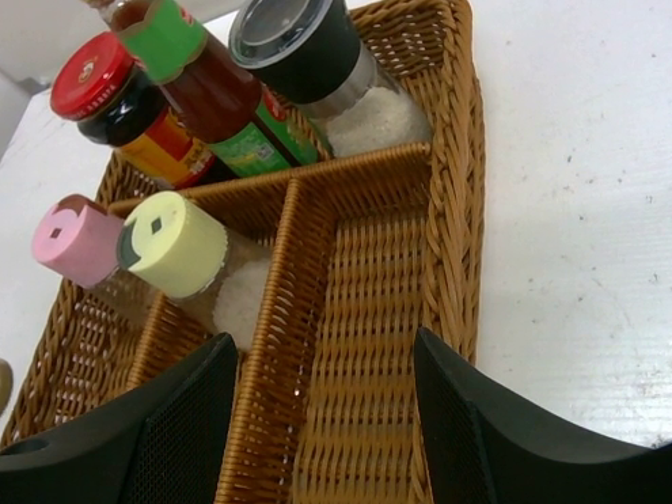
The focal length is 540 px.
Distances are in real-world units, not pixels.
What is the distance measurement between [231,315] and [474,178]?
0.159 meters

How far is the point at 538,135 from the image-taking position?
12.77 inches

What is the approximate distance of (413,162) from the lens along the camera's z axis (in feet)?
0.957

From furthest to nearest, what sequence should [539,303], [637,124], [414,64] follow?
[414,64]
[637,124]
[539,303]

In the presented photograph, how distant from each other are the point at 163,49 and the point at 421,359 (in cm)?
22.3

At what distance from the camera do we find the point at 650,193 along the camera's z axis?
0.275m

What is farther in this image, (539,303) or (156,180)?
(156,180)

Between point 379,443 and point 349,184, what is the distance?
149 mm

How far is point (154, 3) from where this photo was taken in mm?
266

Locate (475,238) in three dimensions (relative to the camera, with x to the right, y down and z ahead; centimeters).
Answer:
(7.7, -0.7, 29.4)

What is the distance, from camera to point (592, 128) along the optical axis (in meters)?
0.308

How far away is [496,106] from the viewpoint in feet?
1.148

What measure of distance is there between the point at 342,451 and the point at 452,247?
0.126 m

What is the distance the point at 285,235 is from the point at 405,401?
0.368 feet

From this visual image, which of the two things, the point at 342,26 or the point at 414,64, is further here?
the point at 414,64

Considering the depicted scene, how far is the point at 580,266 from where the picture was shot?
27.5 centimetres

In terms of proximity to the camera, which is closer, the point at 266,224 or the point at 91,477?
the point at 91,477

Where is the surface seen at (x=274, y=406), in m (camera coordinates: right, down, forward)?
(-0.032, 0.082, 0.280)

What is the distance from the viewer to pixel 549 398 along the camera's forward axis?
252mm

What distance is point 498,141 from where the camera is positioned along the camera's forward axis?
0.336 m

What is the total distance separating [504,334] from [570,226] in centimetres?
7.0

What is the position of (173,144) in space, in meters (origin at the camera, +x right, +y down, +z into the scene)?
(-0.109, -0.071, 0.360)

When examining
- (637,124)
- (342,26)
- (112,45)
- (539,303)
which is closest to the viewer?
(342,26)
